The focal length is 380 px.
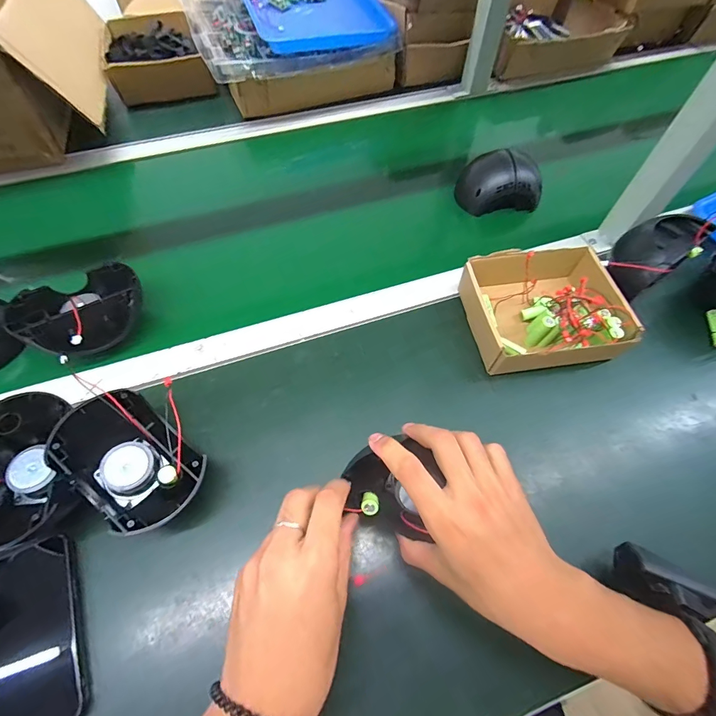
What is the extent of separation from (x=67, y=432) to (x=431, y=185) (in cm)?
87.8

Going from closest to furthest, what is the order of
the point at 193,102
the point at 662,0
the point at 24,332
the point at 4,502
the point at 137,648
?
the point at 137,648 < the point at 4,502 < the point at 24,332 < the point at 193,102 < the point at 662,0

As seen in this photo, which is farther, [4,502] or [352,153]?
[352,153]

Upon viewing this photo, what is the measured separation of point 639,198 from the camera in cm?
51.6

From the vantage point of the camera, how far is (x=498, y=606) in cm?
25.6

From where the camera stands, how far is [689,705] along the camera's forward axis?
0.24 m

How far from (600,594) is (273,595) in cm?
21.9

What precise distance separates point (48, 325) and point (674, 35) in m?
1.40

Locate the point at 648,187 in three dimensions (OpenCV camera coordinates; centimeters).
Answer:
(38.4, -22.6, 50.4)

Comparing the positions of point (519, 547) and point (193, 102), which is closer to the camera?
point (519, 547)

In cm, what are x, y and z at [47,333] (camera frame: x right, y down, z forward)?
(-33.1, -2.6, 40.6)

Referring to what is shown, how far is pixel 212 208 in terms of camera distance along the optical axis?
0.93 metres

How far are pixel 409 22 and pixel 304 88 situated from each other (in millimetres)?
227

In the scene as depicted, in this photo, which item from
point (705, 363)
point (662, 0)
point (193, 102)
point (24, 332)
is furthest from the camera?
point (662, 0)

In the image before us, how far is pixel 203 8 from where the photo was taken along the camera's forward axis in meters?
0.76

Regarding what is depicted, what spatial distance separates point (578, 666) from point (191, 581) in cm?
31.2

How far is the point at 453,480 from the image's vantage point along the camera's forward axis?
0.28 metres

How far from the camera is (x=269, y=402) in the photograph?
0.44 meters

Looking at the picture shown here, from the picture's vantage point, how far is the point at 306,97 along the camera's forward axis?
719mm

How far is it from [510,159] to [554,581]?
55.5cm

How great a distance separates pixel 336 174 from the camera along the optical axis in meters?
0.93

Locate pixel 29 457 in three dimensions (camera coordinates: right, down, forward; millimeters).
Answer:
(-301, 91, 349)
